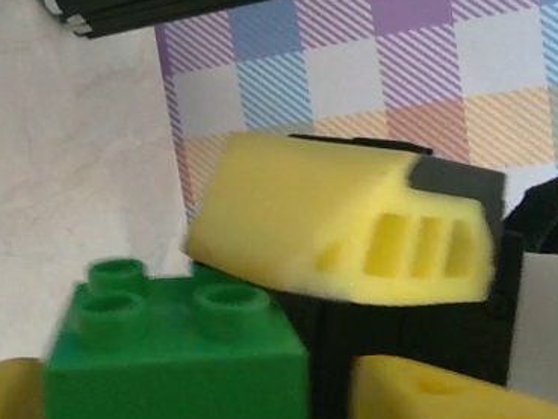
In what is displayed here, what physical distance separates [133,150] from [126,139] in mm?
21

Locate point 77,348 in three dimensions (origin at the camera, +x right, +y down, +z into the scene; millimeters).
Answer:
(-25, 18, 74)

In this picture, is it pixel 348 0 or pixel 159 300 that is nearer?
pixel 159 300

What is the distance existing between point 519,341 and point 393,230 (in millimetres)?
56

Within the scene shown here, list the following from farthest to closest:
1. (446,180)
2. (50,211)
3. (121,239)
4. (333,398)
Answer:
1. (121,239)
2. (50,211)
3. (333,398)
4. (446,180)

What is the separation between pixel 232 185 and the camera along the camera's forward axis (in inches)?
3.84

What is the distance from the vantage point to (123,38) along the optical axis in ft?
2.008

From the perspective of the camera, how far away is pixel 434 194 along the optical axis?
4.22 inches

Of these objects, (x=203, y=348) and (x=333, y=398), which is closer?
(x=203, y=348)

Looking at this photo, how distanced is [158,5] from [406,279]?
411 millimetres

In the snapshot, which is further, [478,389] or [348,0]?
[348,0]

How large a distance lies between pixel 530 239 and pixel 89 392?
0.554 feet

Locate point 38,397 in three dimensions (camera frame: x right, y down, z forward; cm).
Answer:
(-3.5, 2.7, 8.4)

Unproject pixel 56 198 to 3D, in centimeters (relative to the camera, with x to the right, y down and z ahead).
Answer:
(-18.1, -0.8, 46.7)

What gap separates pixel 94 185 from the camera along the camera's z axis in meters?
0.529

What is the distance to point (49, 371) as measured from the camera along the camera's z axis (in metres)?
0.068

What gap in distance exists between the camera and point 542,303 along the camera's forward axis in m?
0.139

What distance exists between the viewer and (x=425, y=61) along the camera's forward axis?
0.719 m

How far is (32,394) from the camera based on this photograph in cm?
8.1

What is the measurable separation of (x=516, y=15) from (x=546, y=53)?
54 mm

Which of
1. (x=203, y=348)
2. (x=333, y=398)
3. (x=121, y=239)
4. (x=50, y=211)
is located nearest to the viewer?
(x=203, y=348)

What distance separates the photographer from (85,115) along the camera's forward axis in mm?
521

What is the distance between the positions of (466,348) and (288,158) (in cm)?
7.1
